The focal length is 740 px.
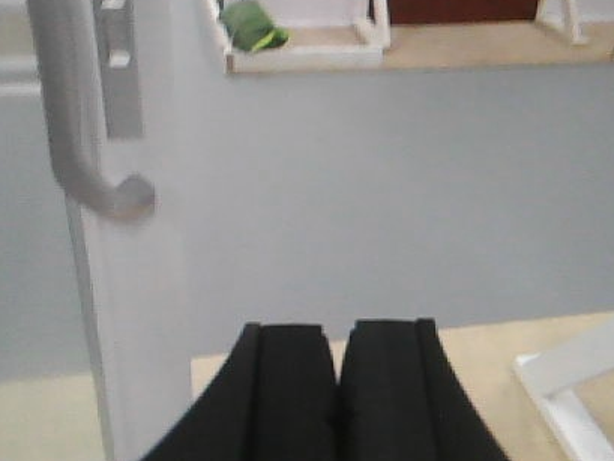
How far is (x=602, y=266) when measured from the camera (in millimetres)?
1795

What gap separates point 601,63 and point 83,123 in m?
2.82

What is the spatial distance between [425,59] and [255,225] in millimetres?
1380

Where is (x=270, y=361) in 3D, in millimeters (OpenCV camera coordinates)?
(-5, 18, 106)

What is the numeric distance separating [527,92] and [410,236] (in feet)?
3.68

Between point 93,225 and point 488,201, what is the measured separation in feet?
5.21

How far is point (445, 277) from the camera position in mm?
1729

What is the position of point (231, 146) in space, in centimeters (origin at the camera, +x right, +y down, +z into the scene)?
(-22.7, -25.5, 225.0)

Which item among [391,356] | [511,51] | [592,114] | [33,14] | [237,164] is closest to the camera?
[391,356]

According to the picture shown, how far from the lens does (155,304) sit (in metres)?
0.64

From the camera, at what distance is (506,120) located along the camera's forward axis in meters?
2.48

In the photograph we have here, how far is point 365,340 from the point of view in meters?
0.11

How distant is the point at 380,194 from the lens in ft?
6.70

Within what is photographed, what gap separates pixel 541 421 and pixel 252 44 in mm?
1815

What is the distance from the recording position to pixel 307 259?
1.77 metres

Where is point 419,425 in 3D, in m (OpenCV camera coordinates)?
(0.014, 0.023, 0.090)

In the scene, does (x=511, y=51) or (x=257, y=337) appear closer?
(x=257, y=337)

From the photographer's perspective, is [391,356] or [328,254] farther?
[328,254]

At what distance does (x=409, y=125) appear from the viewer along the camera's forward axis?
2426mm

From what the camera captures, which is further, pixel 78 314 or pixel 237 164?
pixel 237 164

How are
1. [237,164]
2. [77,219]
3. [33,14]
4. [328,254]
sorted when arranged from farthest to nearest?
[237,164] → [328,254] → [77,219] → [33,14]

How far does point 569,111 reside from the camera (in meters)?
2.57

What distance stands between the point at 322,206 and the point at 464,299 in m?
0.49
